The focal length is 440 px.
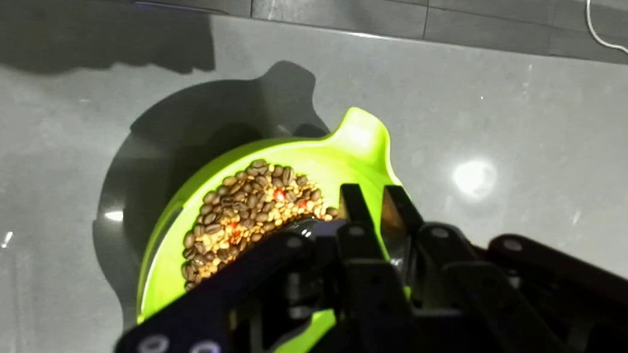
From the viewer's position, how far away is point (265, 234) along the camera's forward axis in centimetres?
32.9

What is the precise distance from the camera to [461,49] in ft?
1.254

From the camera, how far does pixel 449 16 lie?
4.493 ft

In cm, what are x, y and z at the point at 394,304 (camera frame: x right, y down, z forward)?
(1.6, 2.6, 9.0)

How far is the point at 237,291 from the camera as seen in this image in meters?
0.099

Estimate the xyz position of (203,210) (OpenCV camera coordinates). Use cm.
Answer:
(-7.8, 2.4, 30.8)

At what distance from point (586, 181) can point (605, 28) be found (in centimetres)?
150.8

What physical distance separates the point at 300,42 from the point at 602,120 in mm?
365

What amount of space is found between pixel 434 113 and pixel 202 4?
0.873 metres

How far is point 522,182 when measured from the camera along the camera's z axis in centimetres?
45.7

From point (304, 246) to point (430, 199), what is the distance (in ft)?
1.019

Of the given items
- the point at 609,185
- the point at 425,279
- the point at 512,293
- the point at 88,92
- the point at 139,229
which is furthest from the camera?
the point at 609,185

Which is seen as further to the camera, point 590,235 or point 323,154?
point 590,235

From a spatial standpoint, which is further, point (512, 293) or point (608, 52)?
point (608, 52)

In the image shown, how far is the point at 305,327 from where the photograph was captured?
0.406 feet

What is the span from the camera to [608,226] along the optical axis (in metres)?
0.543

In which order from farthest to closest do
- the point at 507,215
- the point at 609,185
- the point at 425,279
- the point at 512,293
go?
1. the point at 609,185
2. the point at 507,215
3. the point at 425,279
4. the point at 512,293

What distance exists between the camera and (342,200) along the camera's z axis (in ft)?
0.533

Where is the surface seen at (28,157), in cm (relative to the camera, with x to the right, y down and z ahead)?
(-17.4, -1.1, 26.1)

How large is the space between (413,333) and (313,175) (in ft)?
0.828

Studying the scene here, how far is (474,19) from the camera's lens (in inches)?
55.54

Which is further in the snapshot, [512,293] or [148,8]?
[148,8]
